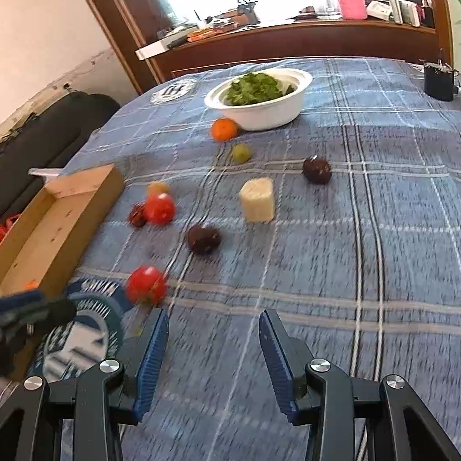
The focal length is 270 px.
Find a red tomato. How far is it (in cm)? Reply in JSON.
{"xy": [145, 286], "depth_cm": 19.6}
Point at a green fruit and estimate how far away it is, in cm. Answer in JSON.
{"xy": [241, 153], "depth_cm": 28.6}
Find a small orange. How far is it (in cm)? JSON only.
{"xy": [224, 128], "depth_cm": 31.6}
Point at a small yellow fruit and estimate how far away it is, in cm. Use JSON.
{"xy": [159, 187], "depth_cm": 28.6}
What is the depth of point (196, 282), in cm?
21.1
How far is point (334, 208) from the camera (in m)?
0.207
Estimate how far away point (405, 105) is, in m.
0.267
